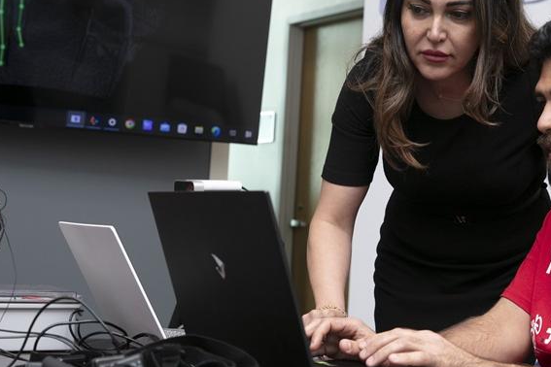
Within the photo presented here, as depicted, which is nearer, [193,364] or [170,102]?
[193,364]

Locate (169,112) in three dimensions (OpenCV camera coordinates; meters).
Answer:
(-0.31, -0.21, 2.86)

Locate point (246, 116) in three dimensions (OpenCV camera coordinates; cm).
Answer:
(-9, -20, 297)

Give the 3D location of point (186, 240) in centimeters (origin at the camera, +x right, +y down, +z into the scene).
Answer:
(-11, 7, 121)

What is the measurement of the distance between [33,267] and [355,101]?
4.14 feet

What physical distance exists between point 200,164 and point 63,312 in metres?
1.63

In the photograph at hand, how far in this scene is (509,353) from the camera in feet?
5.02

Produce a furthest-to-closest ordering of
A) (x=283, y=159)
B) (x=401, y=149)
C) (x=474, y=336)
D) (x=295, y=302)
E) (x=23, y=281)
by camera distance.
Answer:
(x=283, y=159)
(x=23, y=281)
(x=401, y=149)
(x=474, y=336)
(x=295, y=302)

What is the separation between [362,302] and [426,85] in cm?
241

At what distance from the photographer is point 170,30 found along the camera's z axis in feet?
9.32

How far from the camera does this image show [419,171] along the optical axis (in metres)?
1.84

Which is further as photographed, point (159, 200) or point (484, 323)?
point (484, 323)

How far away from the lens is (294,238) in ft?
19.8

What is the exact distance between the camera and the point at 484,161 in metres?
1.80

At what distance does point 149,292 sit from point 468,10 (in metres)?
1.58

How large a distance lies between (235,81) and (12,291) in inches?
62.7

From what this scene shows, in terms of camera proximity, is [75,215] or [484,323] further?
[75,215]

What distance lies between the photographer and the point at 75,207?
2.85 meters

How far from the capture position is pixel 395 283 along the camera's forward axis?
196 cm

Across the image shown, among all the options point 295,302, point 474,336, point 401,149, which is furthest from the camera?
point 401,149

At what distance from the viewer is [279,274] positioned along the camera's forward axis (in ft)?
3.32

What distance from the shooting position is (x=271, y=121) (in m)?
6.17

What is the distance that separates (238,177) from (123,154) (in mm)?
3592
